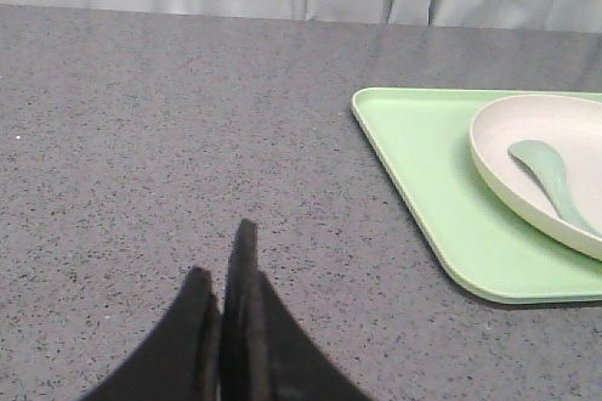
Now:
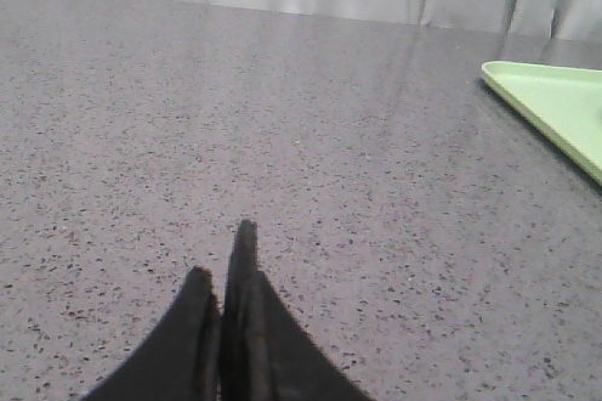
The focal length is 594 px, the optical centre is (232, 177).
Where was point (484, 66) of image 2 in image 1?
[354, 96]
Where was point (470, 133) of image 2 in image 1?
[333, 194]
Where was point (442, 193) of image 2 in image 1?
[298, 292]
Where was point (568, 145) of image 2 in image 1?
[414, 212]
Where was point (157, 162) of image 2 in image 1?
[28, 290]
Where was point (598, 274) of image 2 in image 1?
[419, 382]
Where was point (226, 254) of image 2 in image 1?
out of view
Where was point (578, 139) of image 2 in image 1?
[428, 191]
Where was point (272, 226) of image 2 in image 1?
hidden
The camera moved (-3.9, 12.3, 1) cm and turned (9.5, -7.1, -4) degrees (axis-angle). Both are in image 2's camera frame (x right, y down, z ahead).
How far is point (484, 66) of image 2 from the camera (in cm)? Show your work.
In image 1: (354, 96)
Lens distortion: small
Corrected for the turn = (354, 96) rotated by (-9.5, 7.1, 4) degrees = (434, 206)
Shift in y = 206 − 66 = 140 px
Pixels from centre = 206 − 177 = 29 px
Depth = (focal length × move down − pixels from centre × move ahead) / shift = (594 × 12.3 − 29 × 1) / 140 = (7306.2 − 29) / 140 = 7277.2 / 140 = 52.0 cm
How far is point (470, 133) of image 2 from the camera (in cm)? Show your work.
In image 1: (333, 194)
Lens distortion: small
Corrected for the turn = (333, 194) rotated by (-9.5, 7.1, 4) degrees = (409, 306)
Shift in y = 306 − 133 = 173 px
Pixels from centre = 306 − 177 = 129 px
Depth = (focal length × move down − pixels from centre × move ahead) / shift = (594 × 12.3 − 129 × 1) / 173 = (7306.2 − 129) / 173 = 7177.2 / 173 = 41.5 cm
